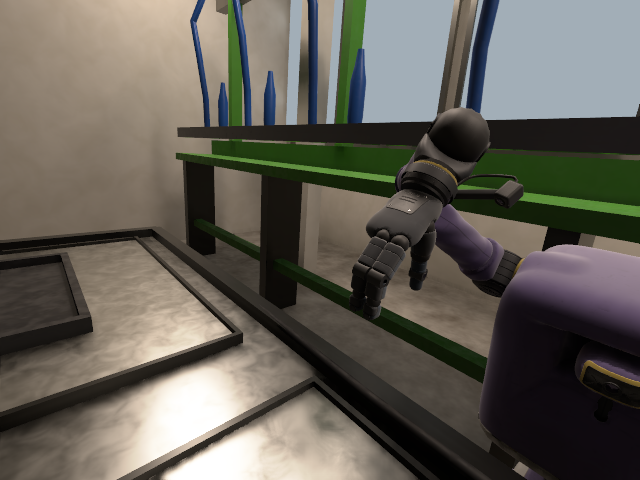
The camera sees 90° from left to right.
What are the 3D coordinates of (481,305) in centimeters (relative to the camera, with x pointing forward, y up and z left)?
(334.9, -68.3, -168.3)

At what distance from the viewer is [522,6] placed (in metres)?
2.84

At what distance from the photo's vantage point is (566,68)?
2672mm

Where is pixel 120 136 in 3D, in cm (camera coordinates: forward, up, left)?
(404.7, 130.3, 251.2)

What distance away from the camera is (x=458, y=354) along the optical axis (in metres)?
1.60

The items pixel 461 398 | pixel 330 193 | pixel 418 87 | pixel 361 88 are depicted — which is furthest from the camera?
pixel 330 193

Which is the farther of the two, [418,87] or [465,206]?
[418,87]

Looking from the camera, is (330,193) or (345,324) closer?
(345,324)

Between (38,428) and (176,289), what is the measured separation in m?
0.64

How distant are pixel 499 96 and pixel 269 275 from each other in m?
2.74

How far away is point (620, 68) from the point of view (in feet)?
7.99

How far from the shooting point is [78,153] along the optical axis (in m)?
3.81

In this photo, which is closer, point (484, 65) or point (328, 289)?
point (484, 65)

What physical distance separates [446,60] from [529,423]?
11.923 feet

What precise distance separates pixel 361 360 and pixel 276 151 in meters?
2.06

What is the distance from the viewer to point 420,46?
3.59m

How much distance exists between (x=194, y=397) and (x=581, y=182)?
173.3cm

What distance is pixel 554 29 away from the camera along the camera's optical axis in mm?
2698

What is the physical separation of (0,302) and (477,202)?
5.766 ft

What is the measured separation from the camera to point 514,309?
641 millimetres

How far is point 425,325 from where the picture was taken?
286.6cm

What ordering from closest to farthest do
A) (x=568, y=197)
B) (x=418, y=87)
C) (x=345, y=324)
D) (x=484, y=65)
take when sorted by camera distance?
(x=484, y=65) → (x=568, y=197) → (x=345, y=324) → (x=418, y=87)

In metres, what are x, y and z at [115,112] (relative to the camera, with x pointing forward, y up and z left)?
(3.953, 1.569, 2.516)
